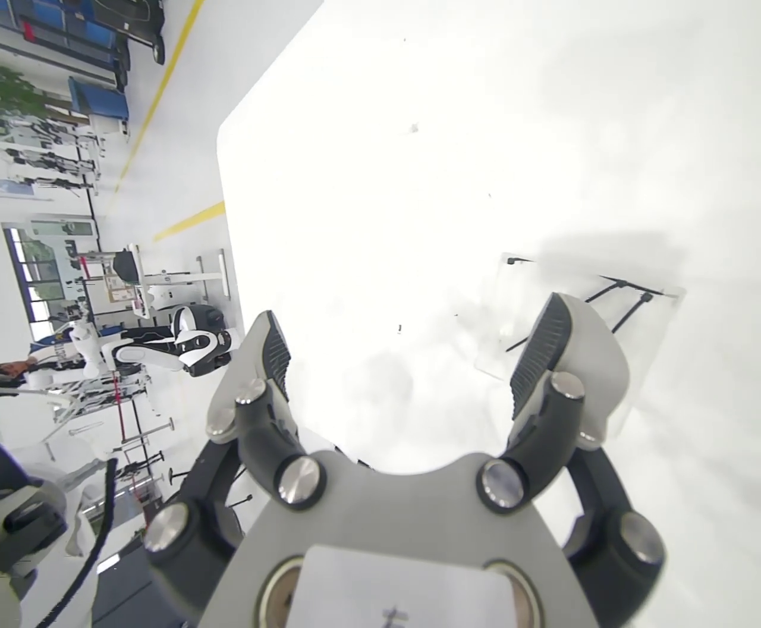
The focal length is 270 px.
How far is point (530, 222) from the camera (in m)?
0.199
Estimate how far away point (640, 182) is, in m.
0.159
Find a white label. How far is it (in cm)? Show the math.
Location: (345, 587)
Edges: (297, 586), (510, 586)
Apparent size = 510 − 297 = 213 px
True size ≈ 3.6 cm
Distance from the camera = focal length × true size ÷ apparent size = 270 × 3.6 ÷ 213 = 4.6 cm
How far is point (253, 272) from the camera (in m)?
0.521
